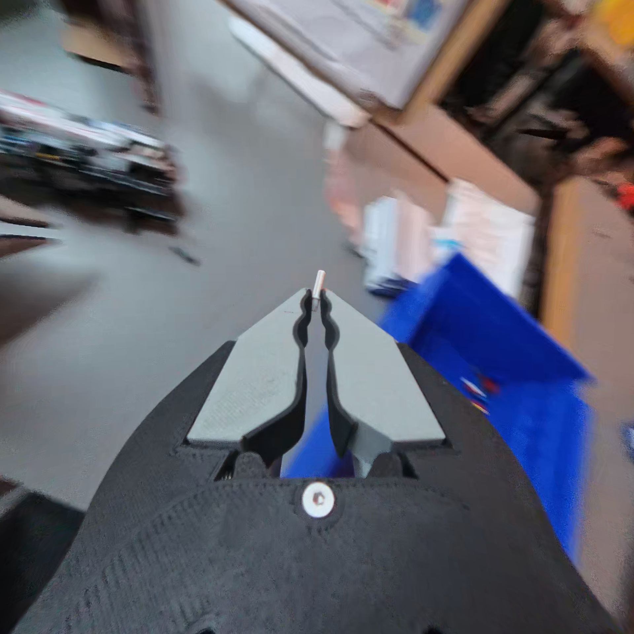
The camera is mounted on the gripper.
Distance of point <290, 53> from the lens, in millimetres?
328 mm.
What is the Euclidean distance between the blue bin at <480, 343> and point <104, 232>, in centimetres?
42.1 cm.
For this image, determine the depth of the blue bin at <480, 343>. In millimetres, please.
326 mm.
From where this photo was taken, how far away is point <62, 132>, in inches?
8.2 in.
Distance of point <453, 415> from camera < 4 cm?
No.
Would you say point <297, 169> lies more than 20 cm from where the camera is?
Yes.
